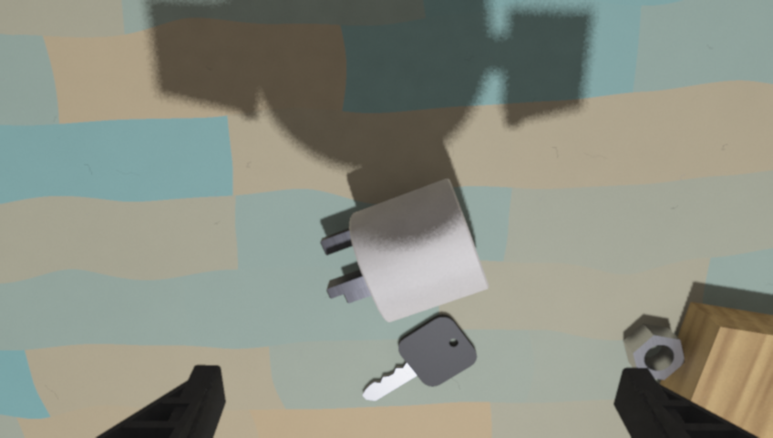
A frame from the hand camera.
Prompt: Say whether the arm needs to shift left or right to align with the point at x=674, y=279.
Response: Right!

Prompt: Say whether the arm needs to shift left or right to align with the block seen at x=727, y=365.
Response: Right!

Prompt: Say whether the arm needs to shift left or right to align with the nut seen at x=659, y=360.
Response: Right!

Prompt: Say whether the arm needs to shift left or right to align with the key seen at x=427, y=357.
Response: Right!

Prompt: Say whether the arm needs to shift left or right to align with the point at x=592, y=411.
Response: Right!

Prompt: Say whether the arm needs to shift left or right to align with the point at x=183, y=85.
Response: Left!

